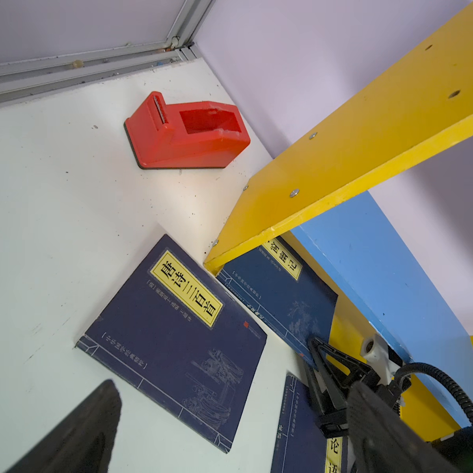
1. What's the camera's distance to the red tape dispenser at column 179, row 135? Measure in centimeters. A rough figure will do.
~32 cm
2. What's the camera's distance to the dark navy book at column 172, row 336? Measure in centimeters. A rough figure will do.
~28 cm
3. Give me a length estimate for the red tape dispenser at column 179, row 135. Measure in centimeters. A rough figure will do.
~16 cm
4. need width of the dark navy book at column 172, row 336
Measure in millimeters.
~191 mm
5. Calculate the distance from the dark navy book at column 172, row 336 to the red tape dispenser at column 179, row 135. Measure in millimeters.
~216 mm
